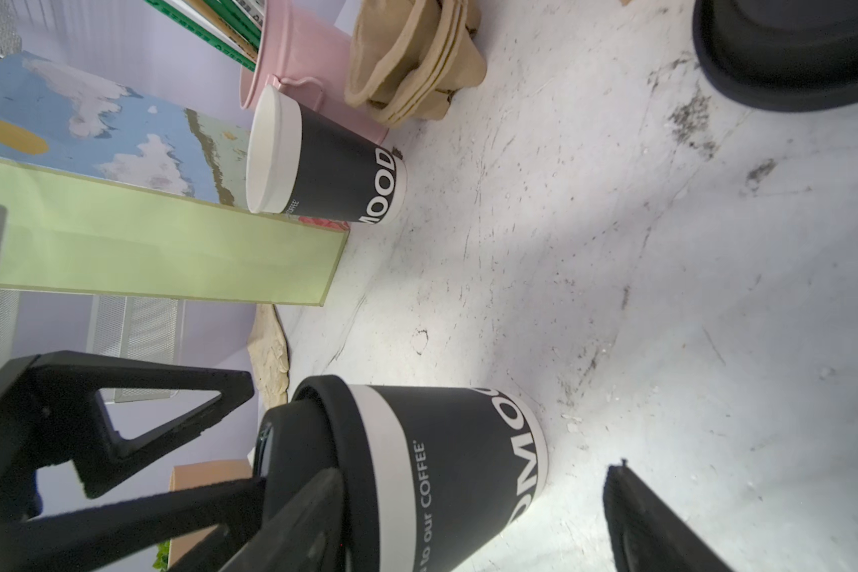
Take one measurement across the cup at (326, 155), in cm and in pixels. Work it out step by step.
Real size ≈ 12.6 cm
Edges: (248, 148), (403, 162)
Size in pixels = sqrt((403 - 248)^2 + (162 - 148)^2) = 156 px
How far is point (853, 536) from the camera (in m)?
0.103
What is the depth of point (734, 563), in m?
0.123
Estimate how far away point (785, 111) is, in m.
0.121
